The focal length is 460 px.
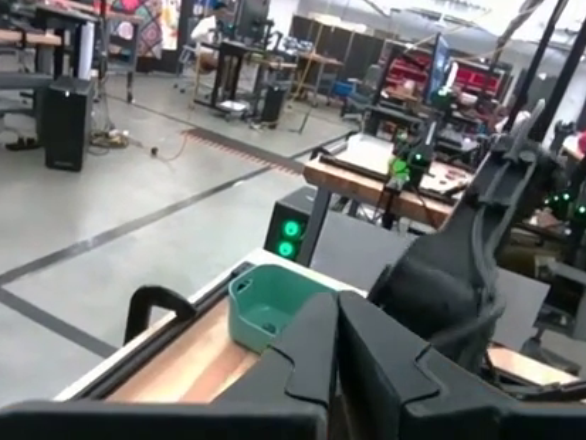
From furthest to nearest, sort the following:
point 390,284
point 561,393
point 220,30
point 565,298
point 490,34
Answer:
point 220,30 > point 490,34 > point 565,298 > point 561,393 > point 390,284

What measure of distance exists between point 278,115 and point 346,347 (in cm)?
595.5

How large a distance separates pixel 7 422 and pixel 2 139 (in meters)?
4.26

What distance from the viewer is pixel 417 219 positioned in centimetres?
171.5

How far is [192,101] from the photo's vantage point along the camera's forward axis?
6.20 metres

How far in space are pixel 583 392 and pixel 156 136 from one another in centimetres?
461.1

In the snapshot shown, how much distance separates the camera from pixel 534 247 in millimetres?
1831

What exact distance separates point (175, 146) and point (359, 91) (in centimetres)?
220.7

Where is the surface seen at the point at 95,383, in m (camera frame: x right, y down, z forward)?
(-0.226, 0.188, 0.521)

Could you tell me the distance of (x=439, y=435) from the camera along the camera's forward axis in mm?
48

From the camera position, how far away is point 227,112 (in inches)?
231.57

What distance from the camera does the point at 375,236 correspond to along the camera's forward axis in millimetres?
1729

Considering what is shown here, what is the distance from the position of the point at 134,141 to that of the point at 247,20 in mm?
2109

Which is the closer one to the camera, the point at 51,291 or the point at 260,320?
the point at 260,320

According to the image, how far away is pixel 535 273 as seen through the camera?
178.0 centimetres

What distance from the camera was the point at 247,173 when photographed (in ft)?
14.56

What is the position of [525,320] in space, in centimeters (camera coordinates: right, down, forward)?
(84.8, 36.5, 164.6)

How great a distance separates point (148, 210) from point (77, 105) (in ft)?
3.07

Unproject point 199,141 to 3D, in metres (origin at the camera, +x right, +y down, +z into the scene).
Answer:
(-1.013, -0.849, 5.010)

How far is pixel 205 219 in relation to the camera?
3.21 meters

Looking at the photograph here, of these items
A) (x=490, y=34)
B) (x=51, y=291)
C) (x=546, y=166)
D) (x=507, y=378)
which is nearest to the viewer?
(x=546, y=166)

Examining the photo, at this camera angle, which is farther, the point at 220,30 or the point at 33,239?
the point at 220,30

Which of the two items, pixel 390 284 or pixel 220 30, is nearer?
pixel 390 284
